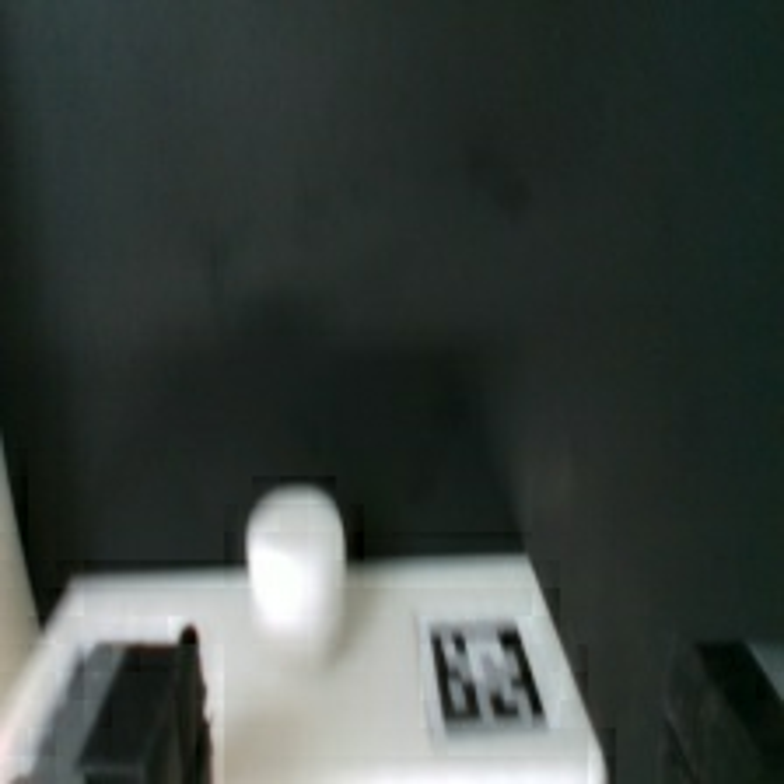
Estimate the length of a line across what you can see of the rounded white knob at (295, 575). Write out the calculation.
Real size ≈ 1.8 cm
Endpoints: (250, 575), (341, 575)
Size in the image = 341 − 250 = 91 px
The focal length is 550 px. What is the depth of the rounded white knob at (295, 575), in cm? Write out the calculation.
Distance = focal length × real size ÷ size in the image = 550 × 1.8 ÷ 91 = 10.9 cm
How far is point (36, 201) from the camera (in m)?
0.116
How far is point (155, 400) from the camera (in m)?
0.126
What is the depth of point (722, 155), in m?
0.126
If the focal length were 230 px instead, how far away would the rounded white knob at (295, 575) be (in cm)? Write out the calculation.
Distance = focal length × real size ÷ size in the image = 230 × 1.8 ÷ 91 = 4.5 cm
